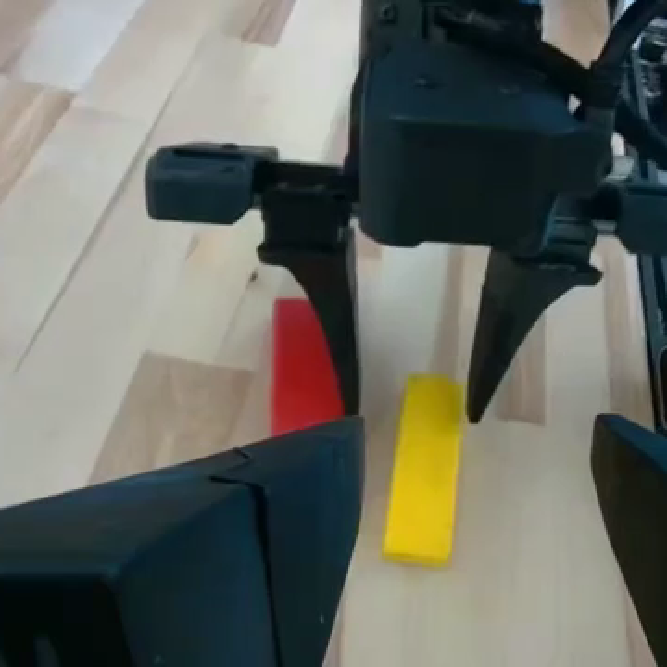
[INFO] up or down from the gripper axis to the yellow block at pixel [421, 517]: Down
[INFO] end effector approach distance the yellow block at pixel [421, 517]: 0.09 metres
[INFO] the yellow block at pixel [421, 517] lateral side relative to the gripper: Left
